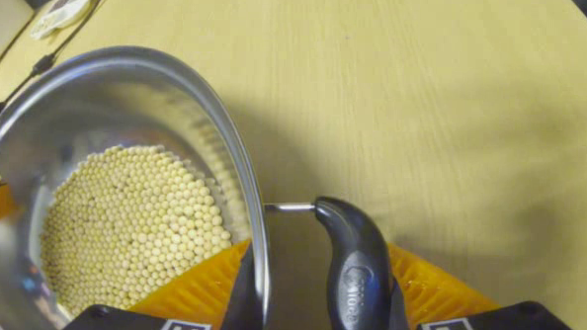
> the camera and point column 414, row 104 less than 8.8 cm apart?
No
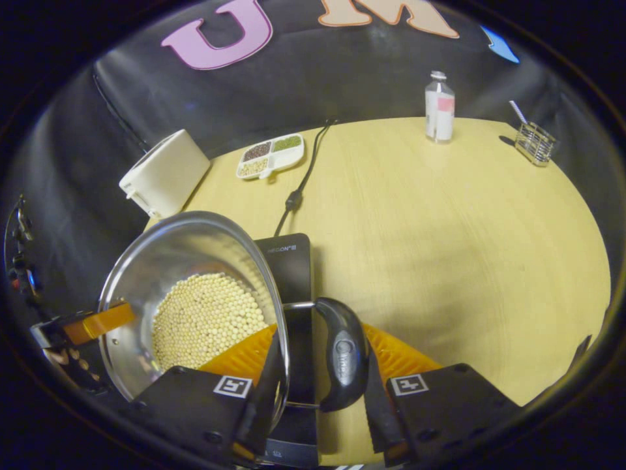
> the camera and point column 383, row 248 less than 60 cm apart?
Yes
